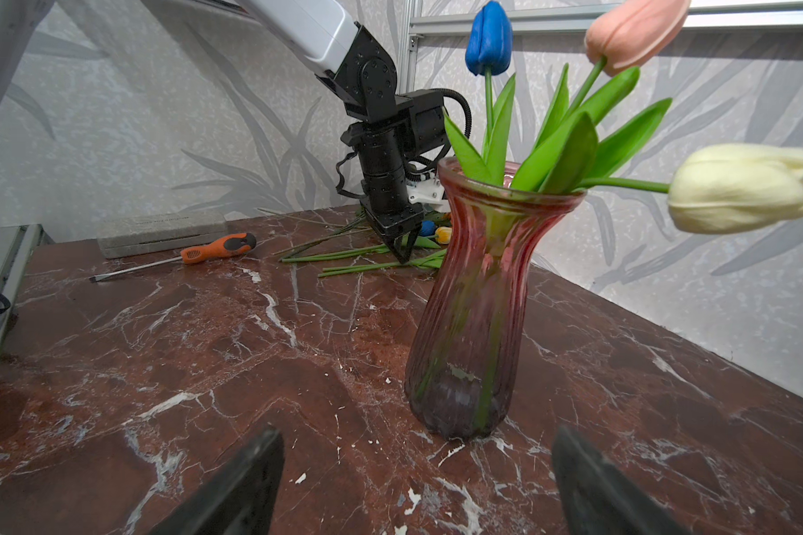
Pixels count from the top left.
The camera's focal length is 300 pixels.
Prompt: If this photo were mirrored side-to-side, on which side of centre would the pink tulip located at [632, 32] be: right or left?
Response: Left.

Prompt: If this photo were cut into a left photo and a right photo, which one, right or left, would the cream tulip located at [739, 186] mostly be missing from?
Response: Left.

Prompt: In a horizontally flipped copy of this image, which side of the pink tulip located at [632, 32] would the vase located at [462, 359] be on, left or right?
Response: Right.

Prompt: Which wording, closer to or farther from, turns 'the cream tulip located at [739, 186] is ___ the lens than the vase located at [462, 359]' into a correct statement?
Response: Closer to.

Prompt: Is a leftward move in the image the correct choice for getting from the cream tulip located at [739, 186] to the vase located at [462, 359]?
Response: Yes.

